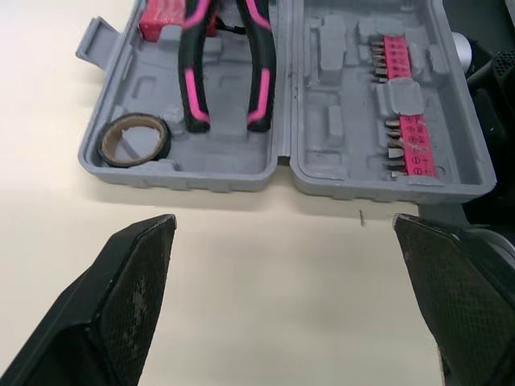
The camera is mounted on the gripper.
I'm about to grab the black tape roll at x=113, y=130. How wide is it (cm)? roughly 4.4 cm
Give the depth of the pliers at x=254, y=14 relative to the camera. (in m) roughly 0.170 m
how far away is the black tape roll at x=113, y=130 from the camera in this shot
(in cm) roughly 20.3 cm
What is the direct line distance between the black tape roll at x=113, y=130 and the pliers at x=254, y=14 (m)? roughly 0.112 m
